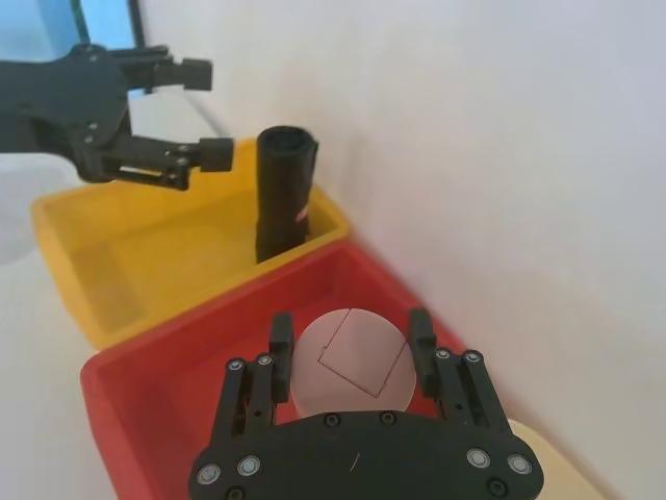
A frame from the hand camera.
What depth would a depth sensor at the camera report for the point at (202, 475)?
0.103 m
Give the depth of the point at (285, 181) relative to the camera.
0.319 m
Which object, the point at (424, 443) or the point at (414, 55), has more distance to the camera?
the point at (414, 55)
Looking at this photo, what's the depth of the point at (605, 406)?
0.254 m
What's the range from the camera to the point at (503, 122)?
0.239 m
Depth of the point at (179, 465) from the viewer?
0.300 m
